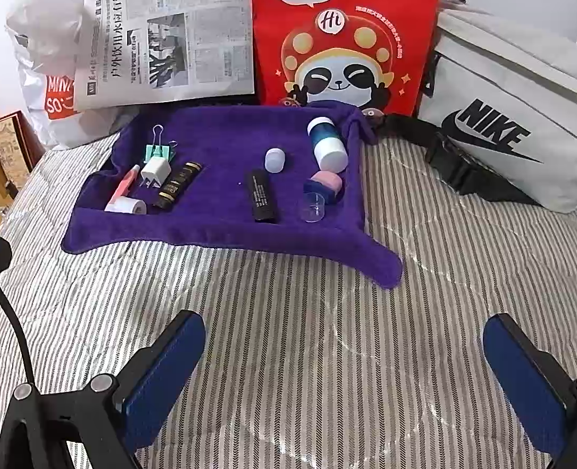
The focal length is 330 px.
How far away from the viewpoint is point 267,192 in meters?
0.360

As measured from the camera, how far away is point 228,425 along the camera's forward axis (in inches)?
9.00

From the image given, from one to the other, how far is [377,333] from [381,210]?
144 mm

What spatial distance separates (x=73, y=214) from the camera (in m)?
0.341

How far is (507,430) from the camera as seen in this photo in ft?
0.634

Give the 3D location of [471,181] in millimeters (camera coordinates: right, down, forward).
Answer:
(215, -62, 343)

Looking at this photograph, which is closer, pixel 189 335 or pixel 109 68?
pixel 189 335

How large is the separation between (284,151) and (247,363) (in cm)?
26.6

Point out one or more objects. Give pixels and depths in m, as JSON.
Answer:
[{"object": "purple towel", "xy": [226, 178], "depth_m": 0.395}, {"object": "striped bed", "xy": [317, 311], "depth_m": 0.288}, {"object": "charger plug", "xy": [156, 173], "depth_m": 0.379}, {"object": "blue bottle", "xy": [327, 143], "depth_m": 0.368}, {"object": "black tube", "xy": [262, 195], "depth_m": 0.356}]

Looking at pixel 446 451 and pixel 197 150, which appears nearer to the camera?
pixel 446 451

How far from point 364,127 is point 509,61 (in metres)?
0.206

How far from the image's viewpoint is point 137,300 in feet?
1.005

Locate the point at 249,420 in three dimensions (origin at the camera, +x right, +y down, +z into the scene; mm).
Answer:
(-36, 147, 231)

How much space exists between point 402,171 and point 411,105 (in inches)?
4.28

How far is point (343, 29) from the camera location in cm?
34.4

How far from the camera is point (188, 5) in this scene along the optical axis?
0.341 metres

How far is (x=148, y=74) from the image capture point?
401 millimetres

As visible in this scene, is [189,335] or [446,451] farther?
[446,451]
